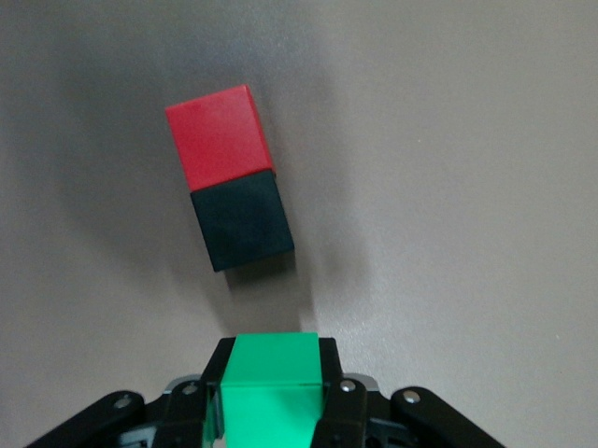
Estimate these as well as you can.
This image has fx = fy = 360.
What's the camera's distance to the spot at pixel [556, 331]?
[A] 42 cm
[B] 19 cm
[B]
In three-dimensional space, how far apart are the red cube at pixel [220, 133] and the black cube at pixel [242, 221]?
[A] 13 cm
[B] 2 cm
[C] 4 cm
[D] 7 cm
[C]
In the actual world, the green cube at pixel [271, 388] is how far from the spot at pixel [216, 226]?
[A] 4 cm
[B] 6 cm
[B]
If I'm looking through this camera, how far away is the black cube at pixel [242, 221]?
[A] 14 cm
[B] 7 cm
[A]
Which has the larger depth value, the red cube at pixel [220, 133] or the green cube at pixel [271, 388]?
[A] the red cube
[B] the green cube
[A]
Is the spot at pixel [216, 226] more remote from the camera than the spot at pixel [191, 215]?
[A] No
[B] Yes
[A]
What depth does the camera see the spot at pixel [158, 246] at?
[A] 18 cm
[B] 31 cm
[A]
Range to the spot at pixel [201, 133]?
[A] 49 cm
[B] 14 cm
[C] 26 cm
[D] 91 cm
[B]
